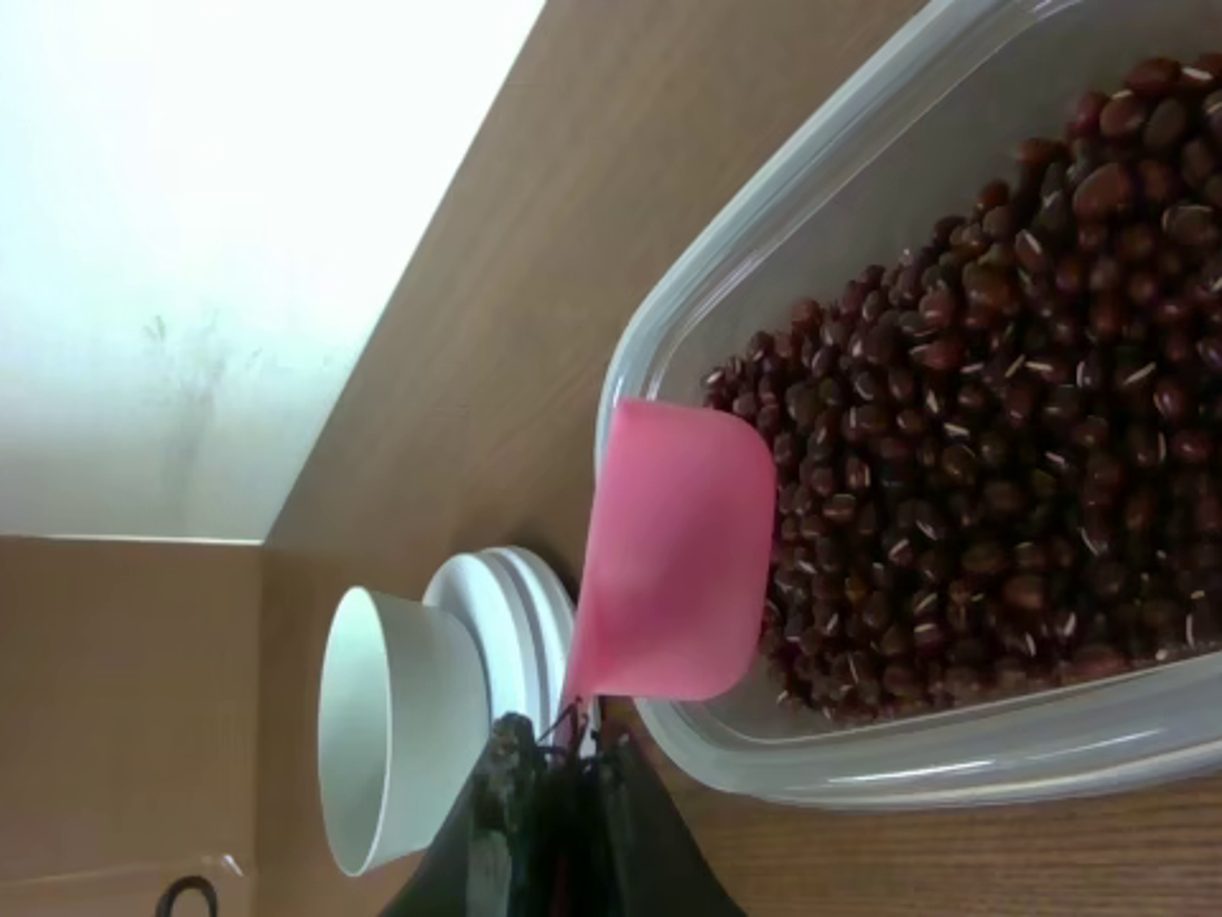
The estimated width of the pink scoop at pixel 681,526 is 2.5 cm.
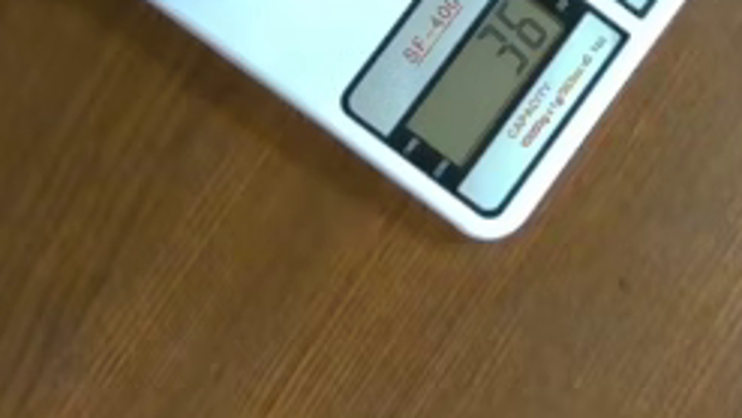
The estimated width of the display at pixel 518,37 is 2.1 cm.
